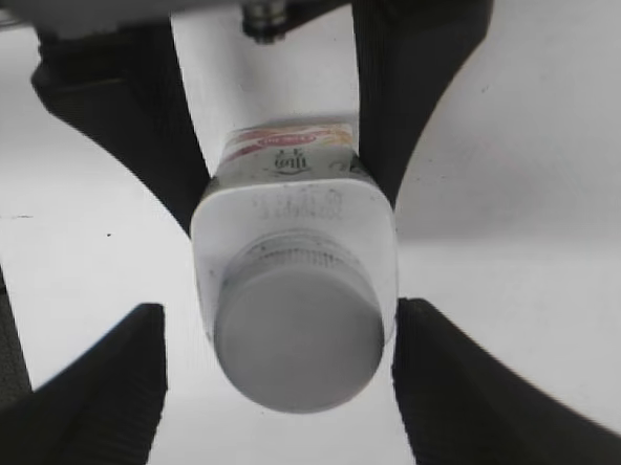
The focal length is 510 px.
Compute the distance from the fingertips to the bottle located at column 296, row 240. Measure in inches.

1 in

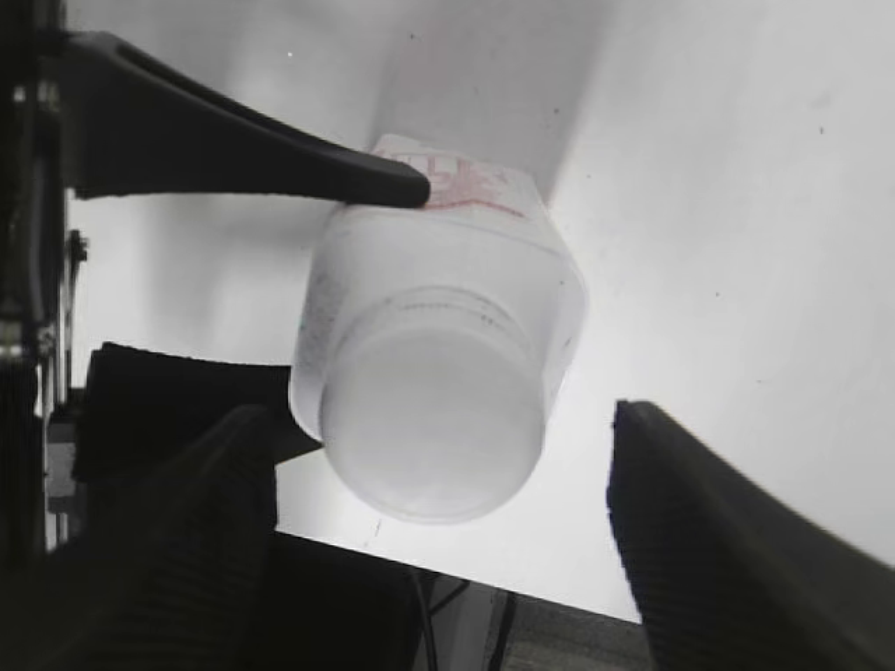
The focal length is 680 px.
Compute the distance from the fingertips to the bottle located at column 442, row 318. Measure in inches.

1 in

